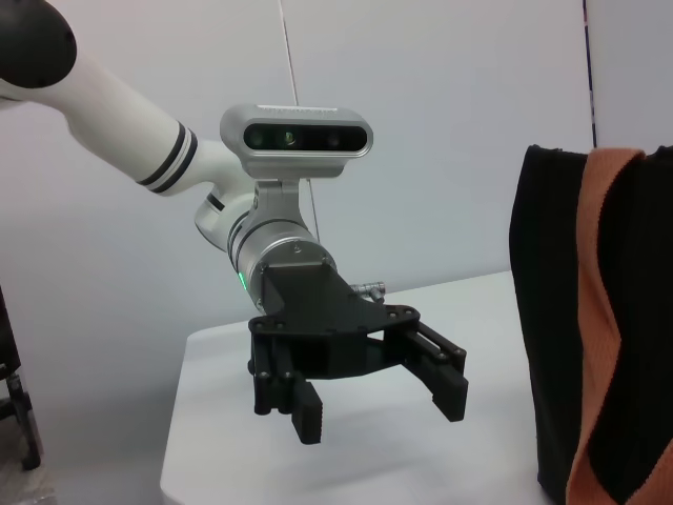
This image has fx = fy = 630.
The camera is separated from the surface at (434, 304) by thirty-one inches.
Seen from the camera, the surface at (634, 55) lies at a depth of thirty-four inches.
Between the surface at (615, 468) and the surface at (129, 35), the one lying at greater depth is the surface at (129, 35).
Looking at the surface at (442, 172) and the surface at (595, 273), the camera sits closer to the surface at (595, 273).
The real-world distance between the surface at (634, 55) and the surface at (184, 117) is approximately twenty-four inches.
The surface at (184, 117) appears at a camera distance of thirty-one inches.
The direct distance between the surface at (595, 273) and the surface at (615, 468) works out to four inches.
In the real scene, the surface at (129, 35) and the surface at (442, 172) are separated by seventeen inches, point to point.
